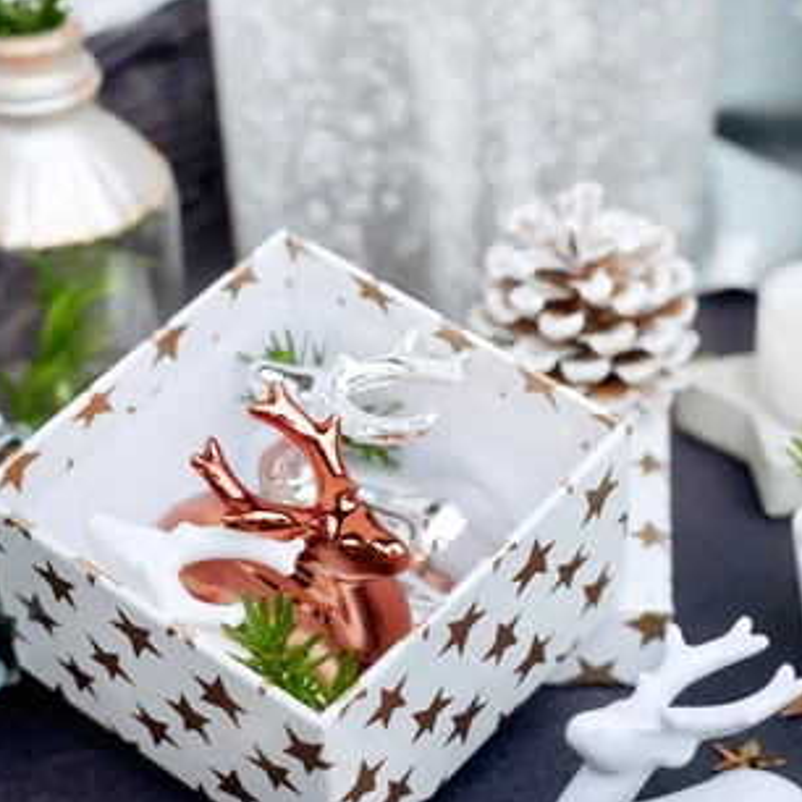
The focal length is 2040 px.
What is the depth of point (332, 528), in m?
0.628
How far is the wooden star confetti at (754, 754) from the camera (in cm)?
68.7
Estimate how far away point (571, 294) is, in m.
0.757
